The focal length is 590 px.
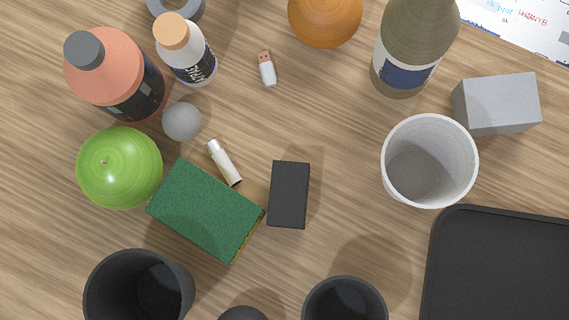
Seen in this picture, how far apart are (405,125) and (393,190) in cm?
5.7

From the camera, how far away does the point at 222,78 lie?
0.61m

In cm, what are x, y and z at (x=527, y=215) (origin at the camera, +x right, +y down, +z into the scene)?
(23.0, 5.2, 55.6)

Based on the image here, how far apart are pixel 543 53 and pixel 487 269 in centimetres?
90.9

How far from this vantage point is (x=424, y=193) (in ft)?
1.89

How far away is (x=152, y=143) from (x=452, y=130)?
0.27 metres

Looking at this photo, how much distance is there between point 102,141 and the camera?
21.10 inches

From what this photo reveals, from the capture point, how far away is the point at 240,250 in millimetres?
562

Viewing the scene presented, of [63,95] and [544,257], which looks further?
[63,95]

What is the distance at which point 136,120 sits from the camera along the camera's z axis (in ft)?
1.94

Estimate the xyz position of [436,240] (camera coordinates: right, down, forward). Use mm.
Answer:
(145, 77, 558)

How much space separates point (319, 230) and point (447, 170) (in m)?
0.14

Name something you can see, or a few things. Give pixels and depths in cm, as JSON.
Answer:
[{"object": "bottle", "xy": [114, 75], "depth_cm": 49.9}, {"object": "ball", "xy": [182, 121], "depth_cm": 56.6}, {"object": "box", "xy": [288, 195], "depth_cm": 54.5}]

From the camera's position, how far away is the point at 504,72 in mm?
591

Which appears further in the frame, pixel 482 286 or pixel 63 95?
pixel 63 95

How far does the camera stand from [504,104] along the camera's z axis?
538 mm

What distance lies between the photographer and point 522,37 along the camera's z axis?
1.32m
